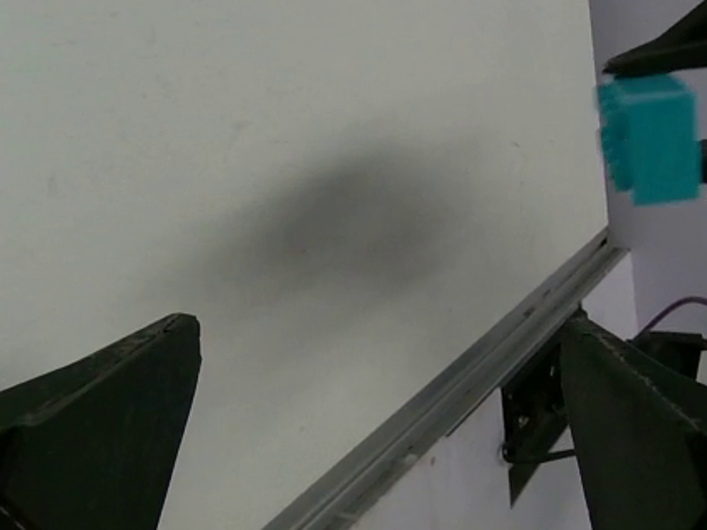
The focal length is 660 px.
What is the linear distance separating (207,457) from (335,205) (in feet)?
0.521

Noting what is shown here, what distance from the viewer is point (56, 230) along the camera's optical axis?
26.9 centimetres

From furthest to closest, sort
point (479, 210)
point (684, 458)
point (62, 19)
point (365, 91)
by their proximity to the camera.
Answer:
point (479, 210)
point (365, 91)
point (62, 19)
point (684, 458)

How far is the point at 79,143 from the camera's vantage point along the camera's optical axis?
275mm

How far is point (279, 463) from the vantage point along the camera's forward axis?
1.215ft

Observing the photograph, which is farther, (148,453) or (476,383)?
(476,383)

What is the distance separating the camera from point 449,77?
0.492 meters

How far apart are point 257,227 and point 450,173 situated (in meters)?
0.200

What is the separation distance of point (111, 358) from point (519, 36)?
21.77 inches

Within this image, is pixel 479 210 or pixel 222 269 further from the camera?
pixel 479 210

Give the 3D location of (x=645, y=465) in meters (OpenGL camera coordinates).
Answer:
(0.043, -0.029, -0.094)

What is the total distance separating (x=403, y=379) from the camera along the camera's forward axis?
460 millimetres

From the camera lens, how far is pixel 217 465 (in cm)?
33.6

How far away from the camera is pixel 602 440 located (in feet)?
0.379

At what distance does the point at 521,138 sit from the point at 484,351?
0.197m

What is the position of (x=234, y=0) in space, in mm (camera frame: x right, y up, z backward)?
(-59, 133, -332)

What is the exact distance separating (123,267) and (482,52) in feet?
1.183

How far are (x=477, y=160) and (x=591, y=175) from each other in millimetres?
273

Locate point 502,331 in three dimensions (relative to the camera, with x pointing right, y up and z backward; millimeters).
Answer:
(134, -59, -582)

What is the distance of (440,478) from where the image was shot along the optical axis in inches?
19.39

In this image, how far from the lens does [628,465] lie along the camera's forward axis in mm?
101

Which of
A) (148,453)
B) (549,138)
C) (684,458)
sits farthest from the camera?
(549,138)

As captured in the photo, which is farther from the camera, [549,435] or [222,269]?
[549,435]
